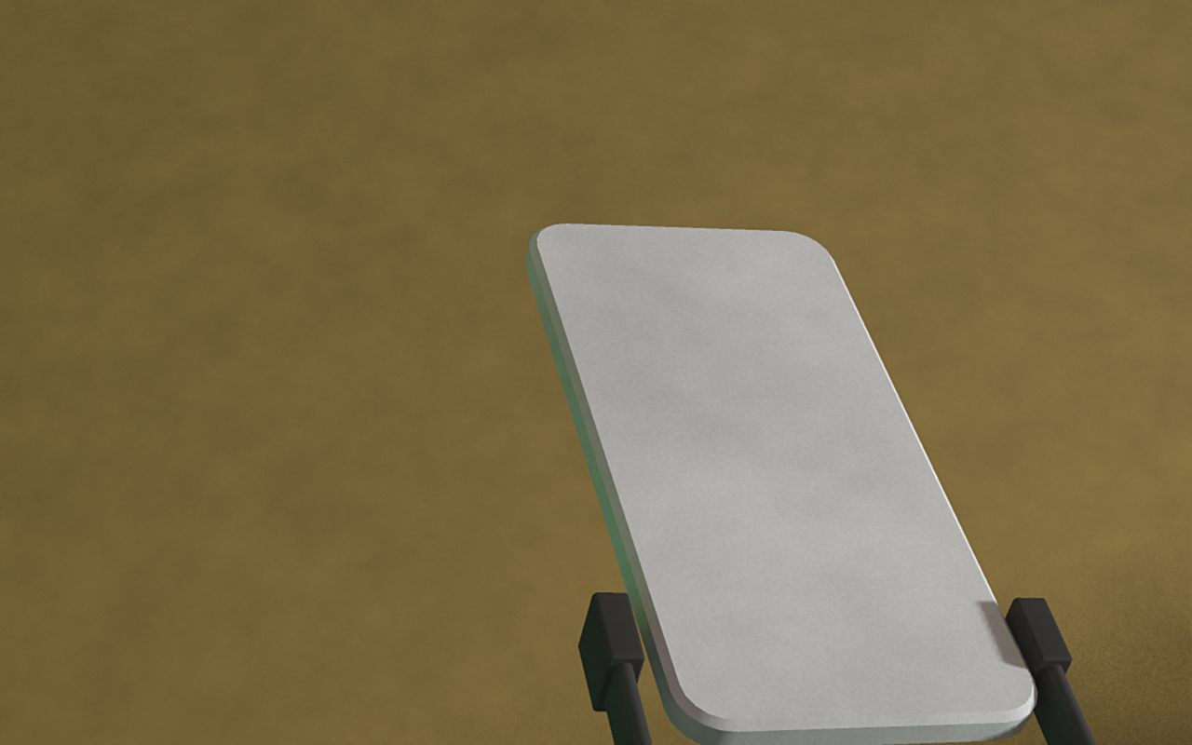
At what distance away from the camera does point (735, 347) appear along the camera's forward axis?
49.5 centimetres

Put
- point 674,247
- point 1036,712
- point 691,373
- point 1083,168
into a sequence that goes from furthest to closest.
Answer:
point 1083,168
point 674,247
point 691,373
point 1036,712

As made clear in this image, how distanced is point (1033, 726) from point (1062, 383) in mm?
313

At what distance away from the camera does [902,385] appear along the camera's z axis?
1.816 m

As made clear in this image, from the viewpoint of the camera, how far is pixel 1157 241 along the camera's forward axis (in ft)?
6.247

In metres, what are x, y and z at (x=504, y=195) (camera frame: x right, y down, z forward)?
(-0.078, -0.151, 1.949)

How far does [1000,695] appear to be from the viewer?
42.8 cm

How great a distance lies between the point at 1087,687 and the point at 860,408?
1215mm

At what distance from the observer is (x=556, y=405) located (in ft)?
5.938

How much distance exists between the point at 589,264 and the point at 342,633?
1210mm

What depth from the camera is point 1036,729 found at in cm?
162.5

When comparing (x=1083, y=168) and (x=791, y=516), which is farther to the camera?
(x=1083, y=168)

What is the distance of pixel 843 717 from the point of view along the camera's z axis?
41.6 centimetres

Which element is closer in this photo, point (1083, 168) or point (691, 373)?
point (691, 373)

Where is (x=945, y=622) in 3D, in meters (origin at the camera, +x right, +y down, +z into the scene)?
(0.067, 0.048, 0.441)

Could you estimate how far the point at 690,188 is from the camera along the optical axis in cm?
195.0

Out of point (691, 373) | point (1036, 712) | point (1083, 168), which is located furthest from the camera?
point (1083, 168)

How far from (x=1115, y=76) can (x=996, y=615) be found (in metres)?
1.652

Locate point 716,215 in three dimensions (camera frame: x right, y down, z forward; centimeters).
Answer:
(10.2, -13.2, 193.1)

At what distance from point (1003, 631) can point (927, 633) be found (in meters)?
0.016

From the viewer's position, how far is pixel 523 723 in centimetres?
163.5

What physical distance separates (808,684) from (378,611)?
4.252ft
